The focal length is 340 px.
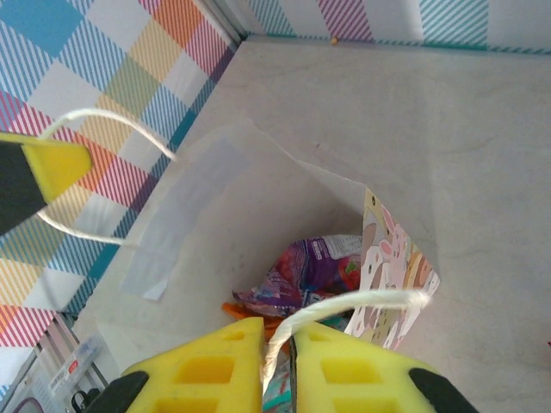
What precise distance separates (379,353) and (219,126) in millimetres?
649

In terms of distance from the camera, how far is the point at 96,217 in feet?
2.31

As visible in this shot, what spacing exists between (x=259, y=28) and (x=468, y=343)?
69.0cm

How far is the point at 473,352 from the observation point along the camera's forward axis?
34.4 cm

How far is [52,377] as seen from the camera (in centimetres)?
63.4

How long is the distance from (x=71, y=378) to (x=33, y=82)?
51.2 centimetres

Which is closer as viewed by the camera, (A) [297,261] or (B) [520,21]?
(A) [297,261]

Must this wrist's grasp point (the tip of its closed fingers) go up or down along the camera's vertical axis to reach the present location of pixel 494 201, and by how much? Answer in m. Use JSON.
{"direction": "up", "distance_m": 0.042}

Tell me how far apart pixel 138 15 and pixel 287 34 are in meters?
0.29

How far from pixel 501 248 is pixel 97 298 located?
684mm

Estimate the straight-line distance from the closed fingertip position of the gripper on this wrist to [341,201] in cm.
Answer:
22.8

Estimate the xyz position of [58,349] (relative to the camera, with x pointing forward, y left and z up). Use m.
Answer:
(0.666, 0.424, -0.283)

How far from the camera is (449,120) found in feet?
1.47

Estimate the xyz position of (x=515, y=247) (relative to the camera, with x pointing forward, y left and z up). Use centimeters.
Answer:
(35.9, -26.2, -4.3)

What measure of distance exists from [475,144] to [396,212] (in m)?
0.13

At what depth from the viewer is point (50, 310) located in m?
0.70

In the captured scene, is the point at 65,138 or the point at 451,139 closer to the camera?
the point at 451,139

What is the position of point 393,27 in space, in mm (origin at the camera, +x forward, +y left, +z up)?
(526, -192, 283)

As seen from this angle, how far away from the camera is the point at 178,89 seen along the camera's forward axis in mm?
739

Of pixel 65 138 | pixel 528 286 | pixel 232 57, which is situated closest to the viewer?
pixel 528 286

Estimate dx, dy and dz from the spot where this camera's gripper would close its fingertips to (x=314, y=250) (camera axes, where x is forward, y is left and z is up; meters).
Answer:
(0.210, -0.037, -0.003)

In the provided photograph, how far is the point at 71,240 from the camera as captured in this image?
0.68 meters

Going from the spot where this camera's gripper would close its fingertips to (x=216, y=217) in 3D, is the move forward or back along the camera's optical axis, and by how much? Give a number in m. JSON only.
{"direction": "forward", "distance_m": 0.177}

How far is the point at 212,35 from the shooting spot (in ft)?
2.46

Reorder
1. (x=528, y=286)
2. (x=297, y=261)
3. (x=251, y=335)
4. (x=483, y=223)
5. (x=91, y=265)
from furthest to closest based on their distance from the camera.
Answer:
(x=91, y=265)
(x=483, y=223)
(x=528, y=286)
(x=297, y=261)
(x=251, y=335)

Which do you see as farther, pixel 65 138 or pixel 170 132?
pixel 170 132

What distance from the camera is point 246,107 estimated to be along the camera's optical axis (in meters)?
0.66
